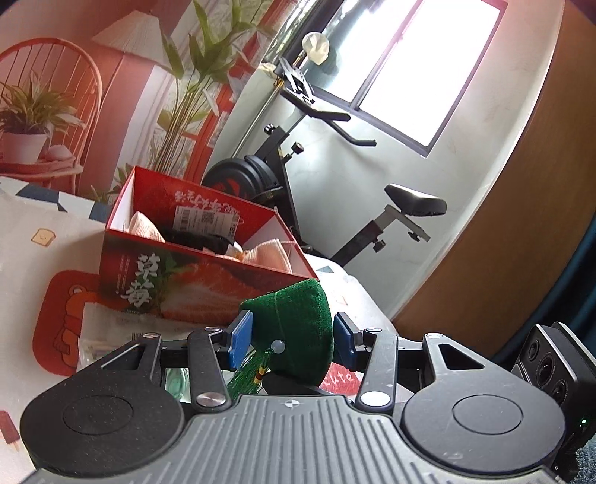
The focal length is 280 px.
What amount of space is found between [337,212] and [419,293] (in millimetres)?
764

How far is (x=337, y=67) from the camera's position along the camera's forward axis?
4.670 ft

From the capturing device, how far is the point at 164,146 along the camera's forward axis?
0.823 meters

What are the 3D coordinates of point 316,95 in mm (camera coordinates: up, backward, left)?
(902, -1434, -138)

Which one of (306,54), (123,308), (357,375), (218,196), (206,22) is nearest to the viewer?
(123,308)

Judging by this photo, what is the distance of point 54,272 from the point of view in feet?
0.977

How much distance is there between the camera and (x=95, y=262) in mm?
368

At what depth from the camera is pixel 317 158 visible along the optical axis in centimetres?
138.9

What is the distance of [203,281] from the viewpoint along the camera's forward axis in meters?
0.342

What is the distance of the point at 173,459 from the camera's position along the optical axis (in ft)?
0.127

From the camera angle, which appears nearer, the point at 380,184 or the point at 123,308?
the point at 123,308

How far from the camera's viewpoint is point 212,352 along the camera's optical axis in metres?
0.083

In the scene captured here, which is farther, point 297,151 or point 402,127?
point 402,127

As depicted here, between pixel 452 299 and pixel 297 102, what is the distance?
2.613 ft

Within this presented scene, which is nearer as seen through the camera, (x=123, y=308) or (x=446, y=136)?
(x=123, y=308)

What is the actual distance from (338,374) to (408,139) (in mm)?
1249

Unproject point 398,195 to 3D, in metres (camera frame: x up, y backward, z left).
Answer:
(0.200, -0.937, -0.380)

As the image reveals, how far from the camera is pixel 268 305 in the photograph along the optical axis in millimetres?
153

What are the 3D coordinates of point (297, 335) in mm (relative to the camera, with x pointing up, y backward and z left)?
(-45, -143, -3)

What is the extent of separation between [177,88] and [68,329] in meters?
0.763

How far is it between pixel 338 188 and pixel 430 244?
1.717 feet

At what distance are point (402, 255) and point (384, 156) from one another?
472mm

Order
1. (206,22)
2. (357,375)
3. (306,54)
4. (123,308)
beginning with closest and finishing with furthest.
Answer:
(123,308)
(357,375)
(206,22)
(306,54)
